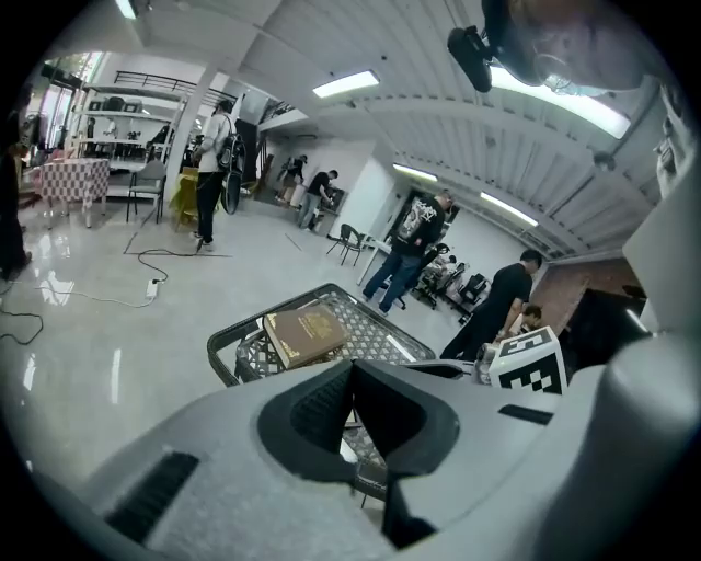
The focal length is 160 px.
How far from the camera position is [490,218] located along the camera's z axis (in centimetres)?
341.5

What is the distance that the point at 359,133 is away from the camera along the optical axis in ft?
10.667

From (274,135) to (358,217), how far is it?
4.520 meters

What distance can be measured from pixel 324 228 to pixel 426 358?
4.038 meters

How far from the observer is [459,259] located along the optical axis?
4.015 meters

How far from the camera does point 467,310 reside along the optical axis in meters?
3.749

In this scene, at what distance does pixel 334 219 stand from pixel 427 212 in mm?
3022

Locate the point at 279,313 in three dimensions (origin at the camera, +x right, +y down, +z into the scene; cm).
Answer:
(-19.4, 9.6, 43.0)

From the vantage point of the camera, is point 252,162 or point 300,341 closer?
point 300,341

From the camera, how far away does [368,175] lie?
3800mm

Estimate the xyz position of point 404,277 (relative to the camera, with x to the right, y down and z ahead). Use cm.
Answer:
(62.7, -1.6, 185.9)

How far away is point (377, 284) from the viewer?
6.772ft

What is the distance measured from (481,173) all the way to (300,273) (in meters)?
3.823

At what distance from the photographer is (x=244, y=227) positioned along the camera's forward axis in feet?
8.292

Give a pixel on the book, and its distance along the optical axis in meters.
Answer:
(307, 333), 0.416 meters

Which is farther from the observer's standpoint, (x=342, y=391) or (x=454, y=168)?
(x=454, y=168)

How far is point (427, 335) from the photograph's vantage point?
2.210 meters

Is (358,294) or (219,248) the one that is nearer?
(219,248)
